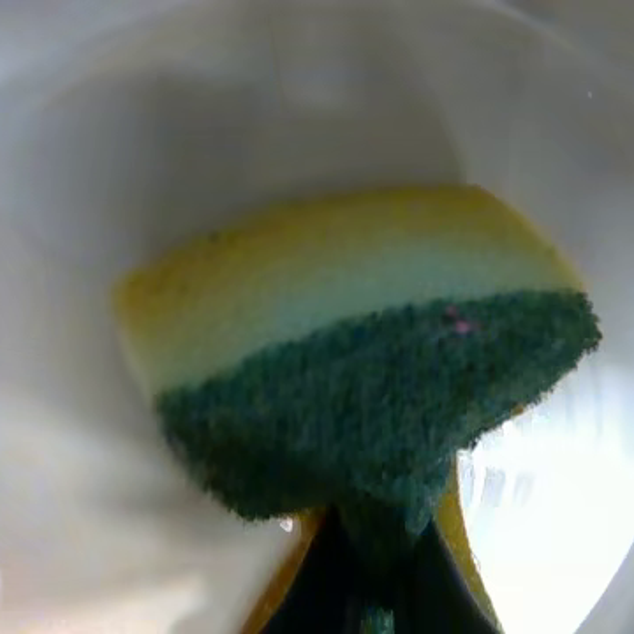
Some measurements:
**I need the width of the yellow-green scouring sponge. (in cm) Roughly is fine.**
5 centimetres

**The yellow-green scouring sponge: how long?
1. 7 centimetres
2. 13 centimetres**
1

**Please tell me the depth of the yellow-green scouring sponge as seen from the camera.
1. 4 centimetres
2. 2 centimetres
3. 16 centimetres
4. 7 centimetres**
4

